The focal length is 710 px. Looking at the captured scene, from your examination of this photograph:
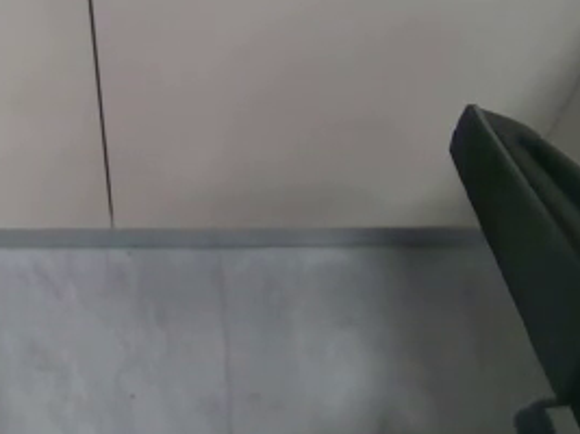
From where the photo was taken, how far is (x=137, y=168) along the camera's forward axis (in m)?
0.649

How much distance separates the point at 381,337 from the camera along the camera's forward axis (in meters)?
0.807

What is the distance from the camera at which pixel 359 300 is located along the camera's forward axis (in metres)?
0.831

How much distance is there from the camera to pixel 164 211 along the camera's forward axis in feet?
2.315

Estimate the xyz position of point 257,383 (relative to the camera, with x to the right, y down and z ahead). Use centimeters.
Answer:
(-3.7, 17.0, 75.1)

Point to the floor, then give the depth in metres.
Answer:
(146,398), 0.720 metres

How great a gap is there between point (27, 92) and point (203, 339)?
13.36 inches

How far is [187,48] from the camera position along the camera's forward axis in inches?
21.42

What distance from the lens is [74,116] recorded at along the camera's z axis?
1.910ft

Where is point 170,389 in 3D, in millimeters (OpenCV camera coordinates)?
(-124, 176, 729)

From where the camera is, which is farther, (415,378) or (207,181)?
(415,378)

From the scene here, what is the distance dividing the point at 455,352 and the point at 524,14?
1.247 ft

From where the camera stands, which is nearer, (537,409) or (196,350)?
(537,409)

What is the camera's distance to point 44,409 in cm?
69.3

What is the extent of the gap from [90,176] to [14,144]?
3.15 inches

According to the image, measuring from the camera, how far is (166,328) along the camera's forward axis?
76.7 cm

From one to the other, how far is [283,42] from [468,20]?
14.0cm

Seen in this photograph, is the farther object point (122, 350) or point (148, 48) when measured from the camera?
point (122, 350)
